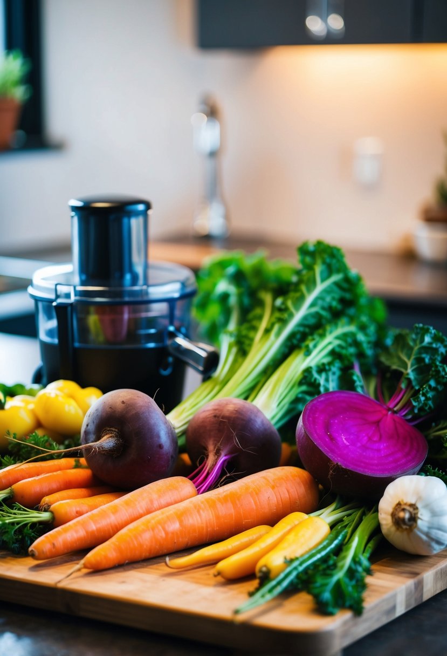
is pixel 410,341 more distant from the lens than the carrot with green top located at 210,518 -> yes
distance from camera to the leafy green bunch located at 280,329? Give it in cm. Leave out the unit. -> 121.1
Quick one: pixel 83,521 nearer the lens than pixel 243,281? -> yes
